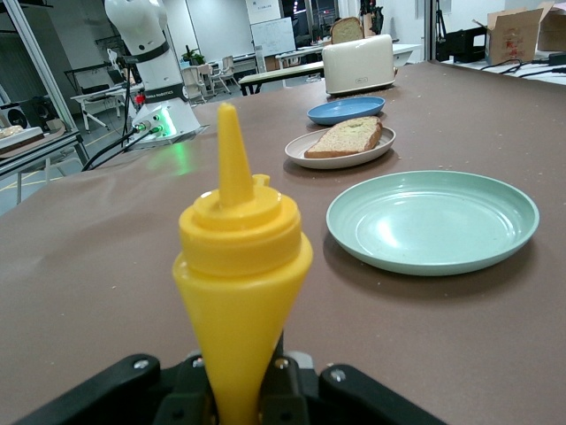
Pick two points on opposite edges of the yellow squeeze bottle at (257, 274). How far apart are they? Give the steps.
Real size ~ 3.3 cm
Edges: (182, 250), (299, 288)
Size in pixels = sqrt((299 - 182)**2 + (288 - 250)**2) = 123 px
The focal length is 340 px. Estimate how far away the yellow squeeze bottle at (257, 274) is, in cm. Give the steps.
Depth = focal length * real size / size in pixels = 340 * 3.3 / 123 = 9.1 cm
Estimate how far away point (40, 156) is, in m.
1.624
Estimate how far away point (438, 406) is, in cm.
19.9
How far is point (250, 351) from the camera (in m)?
0.095
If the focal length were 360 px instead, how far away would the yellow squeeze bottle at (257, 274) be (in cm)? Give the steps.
Depth = focal length * real size / size in pixels = 360 * 3.3 / 123 = 9.7 cm
